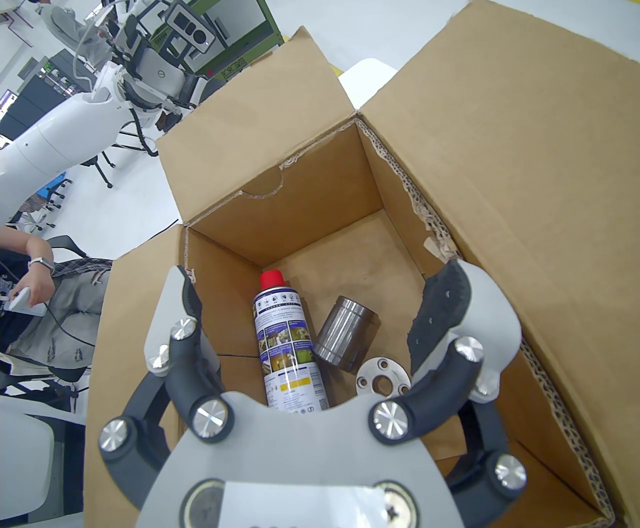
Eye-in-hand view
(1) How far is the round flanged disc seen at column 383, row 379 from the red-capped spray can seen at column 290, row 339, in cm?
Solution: 11.0cm
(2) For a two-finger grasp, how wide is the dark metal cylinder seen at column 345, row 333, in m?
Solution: 0.062m
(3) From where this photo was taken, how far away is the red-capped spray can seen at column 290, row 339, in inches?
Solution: 10.5in
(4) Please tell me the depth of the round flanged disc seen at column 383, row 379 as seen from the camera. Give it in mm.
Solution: 253mm
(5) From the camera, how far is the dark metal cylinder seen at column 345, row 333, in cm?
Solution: 25.8cm
